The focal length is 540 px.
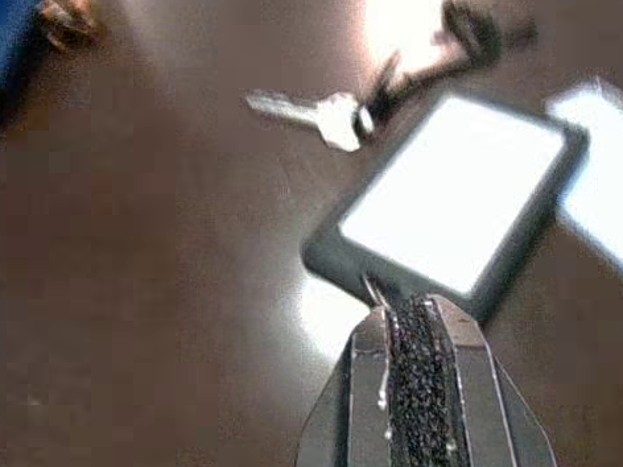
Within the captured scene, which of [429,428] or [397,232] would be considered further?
[397,232]

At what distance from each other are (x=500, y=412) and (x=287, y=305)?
0.11 m

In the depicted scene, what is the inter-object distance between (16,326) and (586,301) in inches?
7.36

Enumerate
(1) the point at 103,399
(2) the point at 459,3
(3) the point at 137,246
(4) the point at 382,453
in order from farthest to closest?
(2) the point at 459,3
(3) the point at 137,246
(1) the point at 103,399
(4) the point at 382,453

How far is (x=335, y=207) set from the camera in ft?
0.62

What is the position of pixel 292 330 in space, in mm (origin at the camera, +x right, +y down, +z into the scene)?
(-6, 30, 167)

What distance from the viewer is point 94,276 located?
19.4 centimetres

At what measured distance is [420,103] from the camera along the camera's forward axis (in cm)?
22.1

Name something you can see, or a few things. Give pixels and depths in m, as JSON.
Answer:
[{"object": "black tag", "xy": [457, 205], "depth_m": 0.180}]

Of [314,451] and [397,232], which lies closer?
[314,451]

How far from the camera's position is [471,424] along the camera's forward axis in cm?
6.8

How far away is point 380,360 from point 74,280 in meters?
0.15

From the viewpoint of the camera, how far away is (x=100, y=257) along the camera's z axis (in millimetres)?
198

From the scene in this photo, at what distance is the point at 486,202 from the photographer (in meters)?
0.18

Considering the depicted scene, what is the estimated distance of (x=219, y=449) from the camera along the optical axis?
148mm

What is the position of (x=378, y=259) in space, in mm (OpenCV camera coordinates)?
(21, 8, 171)

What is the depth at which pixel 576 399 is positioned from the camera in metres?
0.14
